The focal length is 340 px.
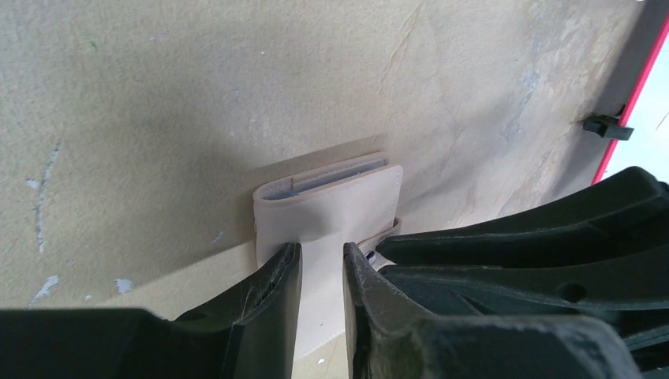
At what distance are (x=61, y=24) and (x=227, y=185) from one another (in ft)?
0.221

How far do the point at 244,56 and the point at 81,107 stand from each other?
50mm

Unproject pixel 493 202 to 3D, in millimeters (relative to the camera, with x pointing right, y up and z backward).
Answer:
(142, -9, -313)

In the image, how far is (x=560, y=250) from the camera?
0.514ft

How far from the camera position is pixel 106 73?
0.303 feet

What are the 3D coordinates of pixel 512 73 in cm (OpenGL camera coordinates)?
(11.8, 8.1, -22.9)

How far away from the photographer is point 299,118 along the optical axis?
139mm

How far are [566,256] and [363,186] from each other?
0.102 meters

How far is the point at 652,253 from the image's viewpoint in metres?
0.123

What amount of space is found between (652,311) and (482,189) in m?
0.169

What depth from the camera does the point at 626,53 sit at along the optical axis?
1.160ft

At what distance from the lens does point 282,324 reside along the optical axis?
10.0 centimetres

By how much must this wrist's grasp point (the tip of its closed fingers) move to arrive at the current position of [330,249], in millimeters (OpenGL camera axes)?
(3, -2, -15)

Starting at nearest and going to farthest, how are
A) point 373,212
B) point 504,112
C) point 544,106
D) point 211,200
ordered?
point 211,200 < point 373,212 < point 504,112 < point 544,106

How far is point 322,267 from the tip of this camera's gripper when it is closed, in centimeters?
2.0

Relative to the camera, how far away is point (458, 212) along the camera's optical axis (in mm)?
275

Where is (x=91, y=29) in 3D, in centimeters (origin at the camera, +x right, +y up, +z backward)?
(-6.4, 4.2, -8.7)

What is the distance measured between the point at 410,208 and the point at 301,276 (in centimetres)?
9.7

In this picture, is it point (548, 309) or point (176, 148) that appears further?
point (548, 309)

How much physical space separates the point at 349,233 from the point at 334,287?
0.032 metres

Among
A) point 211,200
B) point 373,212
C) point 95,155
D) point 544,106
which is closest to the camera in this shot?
point 95,155

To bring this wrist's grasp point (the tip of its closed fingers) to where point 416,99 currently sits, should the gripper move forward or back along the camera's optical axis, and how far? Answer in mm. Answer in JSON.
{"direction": "forward", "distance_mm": 30}

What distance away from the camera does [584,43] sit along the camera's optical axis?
279 mm

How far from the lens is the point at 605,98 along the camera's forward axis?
1.245ft

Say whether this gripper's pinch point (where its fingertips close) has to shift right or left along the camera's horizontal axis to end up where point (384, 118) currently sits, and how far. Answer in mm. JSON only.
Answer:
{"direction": "right", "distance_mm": 30}

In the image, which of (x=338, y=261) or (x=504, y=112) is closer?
(x=338, y=261)

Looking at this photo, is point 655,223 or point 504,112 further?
point 504,112
